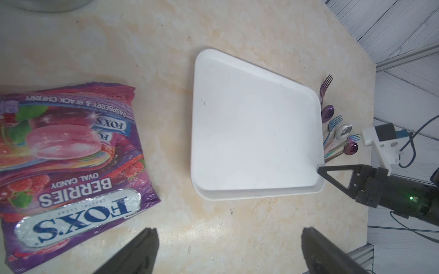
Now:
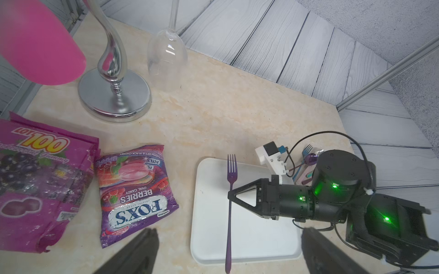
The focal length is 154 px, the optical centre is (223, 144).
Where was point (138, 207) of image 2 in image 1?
[84, 212]
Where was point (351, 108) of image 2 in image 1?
[392, 72]
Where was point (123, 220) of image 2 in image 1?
[52, 234]
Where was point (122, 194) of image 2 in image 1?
[43, 189]
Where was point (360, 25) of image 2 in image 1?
out of view
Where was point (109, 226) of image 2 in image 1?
[22, 246]
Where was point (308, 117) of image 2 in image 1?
[346, 75]
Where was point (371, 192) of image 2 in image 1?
moved
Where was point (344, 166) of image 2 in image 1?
moved
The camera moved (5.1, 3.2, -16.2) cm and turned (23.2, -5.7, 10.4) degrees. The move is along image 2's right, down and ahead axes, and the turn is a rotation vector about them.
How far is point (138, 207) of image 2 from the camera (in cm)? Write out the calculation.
In image 1: (84, 212)
Lens distortion: small
Without the rotation = (84, 212) rotated by (-23.2, 5.7, -10.4) degrees = (90, 330)
Parallax in y = 330 − 207 = 123 px
Pixels from centre = 330 − 144 = 186 px
Depth = (focal length × move down − pixels from centre × move ahead) ÷ parallax = (154 × 3.2 − 186 × (-16.2)) ÷ 123 = (492.8 − (-3013.2)) ÷ 123 = 3506 ÷ 123 = 28.5 cm
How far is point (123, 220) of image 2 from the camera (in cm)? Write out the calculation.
In image 1: (52, 234)
Lens distortion: small, but non-square pixels can throw off triangulation
Depth by eye ≈ 27.4 cm
